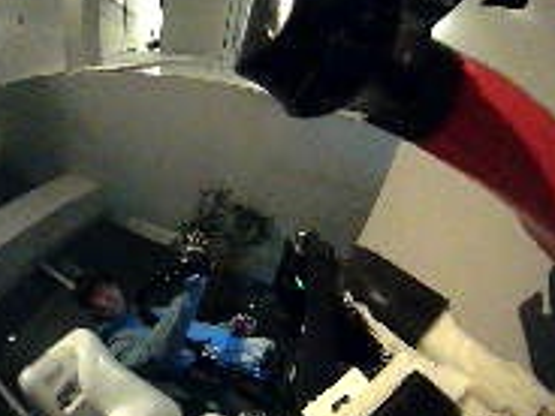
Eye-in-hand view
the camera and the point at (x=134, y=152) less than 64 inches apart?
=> No
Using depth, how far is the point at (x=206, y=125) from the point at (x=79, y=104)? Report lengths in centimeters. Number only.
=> 167.6
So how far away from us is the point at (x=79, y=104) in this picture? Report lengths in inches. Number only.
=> 74.3
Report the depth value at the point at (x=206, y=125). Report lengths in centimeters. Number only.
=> 179.4
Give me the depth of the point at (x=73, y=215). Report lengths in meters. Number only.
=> 2.199
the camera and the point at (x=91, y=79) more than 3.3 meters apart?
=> No
